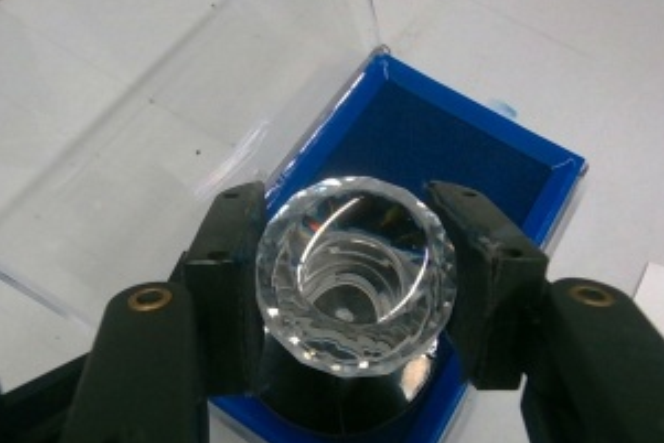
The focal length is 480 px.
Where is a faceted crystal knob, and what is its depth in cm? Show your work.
Pixel: (356, 254)
Opposite edges: (356, 177), (356, 375)
Apparent size = 375 - 177 = 198 px
Physical size ~ 4.0 cm
Distance from the camera = focal length * physical size / apparent size = 480 * 4.0 / 198 = 9.7 cm
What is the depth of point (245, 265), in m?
0.08
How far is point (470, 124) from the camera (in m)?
0.17
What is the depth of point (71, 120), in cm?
17.9
